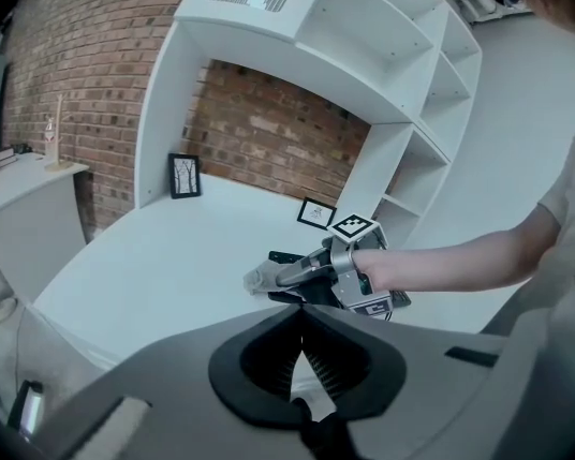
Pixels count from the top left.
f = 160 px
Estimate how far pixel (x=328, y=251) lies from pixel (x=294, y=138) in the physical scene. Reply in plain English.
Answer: My estimate is 0.569 meters.
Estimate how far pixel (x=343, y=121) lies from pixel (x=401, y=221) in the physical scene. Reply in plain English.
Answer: My estimate is 0.529 meters.
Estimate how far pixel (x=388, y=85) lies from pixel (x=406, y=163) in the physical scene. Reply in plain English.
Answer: My estimate is 0.383 meters.
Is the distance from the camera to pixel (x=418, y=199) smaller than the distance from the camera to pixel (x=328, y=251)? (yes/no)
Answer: no
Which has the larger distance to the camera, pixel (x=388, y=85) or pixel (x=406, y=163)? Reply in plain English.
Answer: Farther: pixel (x=406, y=163)
